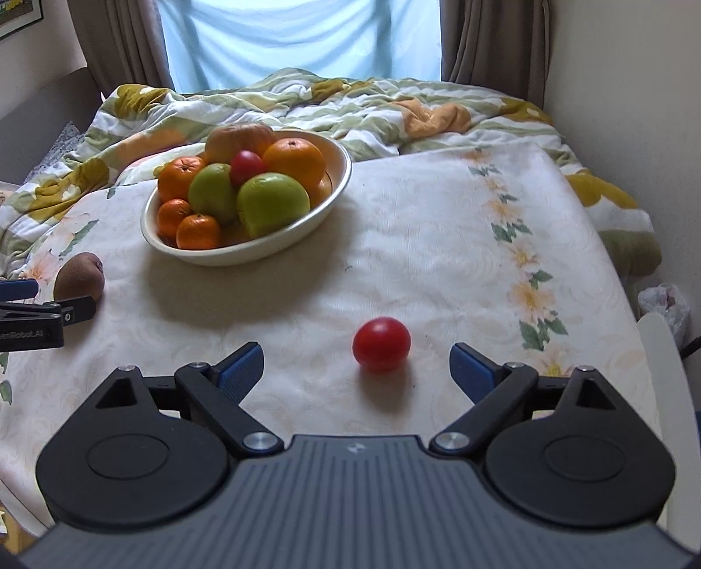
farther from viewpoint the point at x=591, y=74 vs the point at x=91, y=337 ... point at x=591, y=74
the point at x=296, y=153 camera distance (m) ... 0.26
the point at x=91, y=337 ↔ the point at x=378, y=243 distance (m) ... 0.25
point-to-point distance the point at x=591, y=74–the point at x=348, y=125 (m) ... 0.78
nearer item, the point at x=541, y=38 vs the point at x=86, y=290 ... point at x=86, y=290
